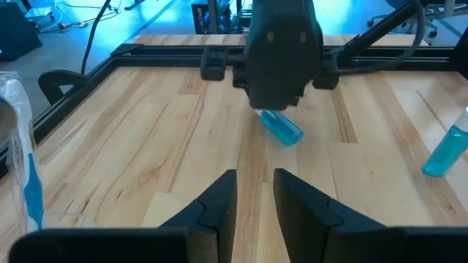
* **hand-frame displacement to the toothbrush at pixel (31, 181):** Left by 15.4 centimeters, then down by 3.3 centimeters, then forward by 4.6 centimeters.
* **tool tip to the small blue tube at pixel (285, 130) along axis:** 22.2 centimeters.
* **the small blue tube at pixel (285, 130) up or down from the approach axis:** Down.
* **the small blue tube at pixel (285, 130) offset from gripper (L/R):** Right by 6.0 centimeters.
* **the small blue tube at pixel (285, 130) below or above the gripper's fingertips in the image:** Above.
